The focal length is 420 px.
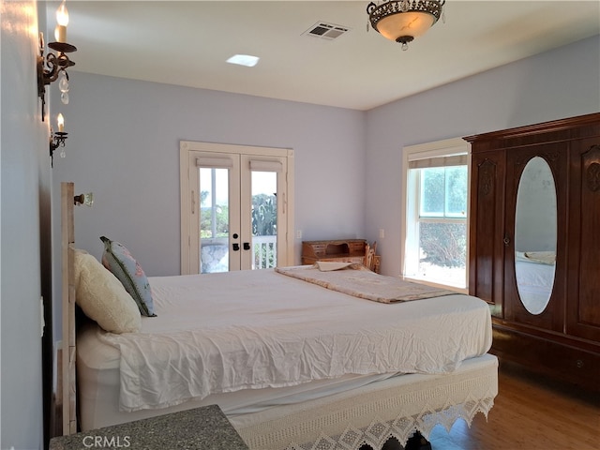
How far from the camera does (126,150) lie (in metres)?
4.30

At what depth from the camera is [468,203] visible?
4.26 metres

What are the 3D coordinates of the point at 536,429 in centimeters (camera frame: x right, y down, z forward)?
(148, 128, 260)

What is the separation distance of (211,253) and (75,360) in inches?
124

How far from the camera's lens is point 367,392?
2.11 metres

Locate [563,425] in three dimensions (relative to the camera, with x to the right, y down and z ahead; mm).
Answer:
(1689, 1281, 2662)

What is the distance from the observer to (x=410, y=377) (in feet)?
7.31

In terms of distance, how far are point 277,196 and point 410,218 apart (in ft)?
5.44

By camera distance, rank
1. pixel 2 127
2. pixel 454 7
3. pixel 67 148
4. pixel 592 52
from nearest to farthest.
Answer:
pixel 2 127
pixel 454 7
pixel 592 52
pixel 67 148

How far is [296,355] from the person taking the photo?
1.95 metres

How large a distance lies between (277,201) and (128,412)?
12.2ft

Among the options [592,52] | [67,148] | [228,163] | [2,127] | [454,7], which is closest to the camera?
[2,127]

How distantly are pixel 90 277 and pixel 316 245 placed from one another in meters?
3.57

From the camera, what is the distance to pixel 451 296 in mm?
2633

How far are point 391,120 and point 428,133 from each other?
27.2 inches

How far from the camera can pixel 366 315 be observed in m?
2.24

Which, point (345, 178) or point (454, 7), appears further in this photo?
point (345, 178)

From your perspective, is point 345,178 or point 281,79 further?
point 345,178

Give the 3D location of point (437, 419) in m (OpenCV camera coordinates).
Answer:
(0.77, 1.09, 2.33)

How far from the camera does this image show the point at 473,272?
12.1ft

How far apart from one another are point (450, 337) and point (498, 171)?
1729 millimetres

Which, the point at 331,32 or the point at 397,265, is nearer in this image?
the point at 331,32

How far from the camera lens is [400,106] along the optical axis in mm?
5129
